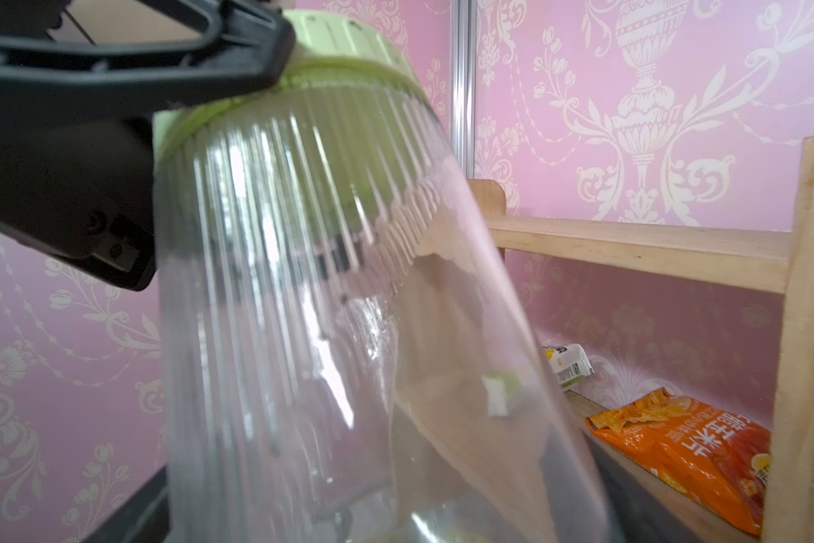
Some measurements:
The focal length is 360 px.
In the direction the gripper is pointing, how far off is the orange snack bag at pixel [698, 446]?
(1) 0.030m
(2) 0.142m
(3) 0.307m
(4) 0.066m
2
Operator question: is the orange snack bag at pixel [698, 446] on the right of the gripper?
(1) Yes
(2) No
1
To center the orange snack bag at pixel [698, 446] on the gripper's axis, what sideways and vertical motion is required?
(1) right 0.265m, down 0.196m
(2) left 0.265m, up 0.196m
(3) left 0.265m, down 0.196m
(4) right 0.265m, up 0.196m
1
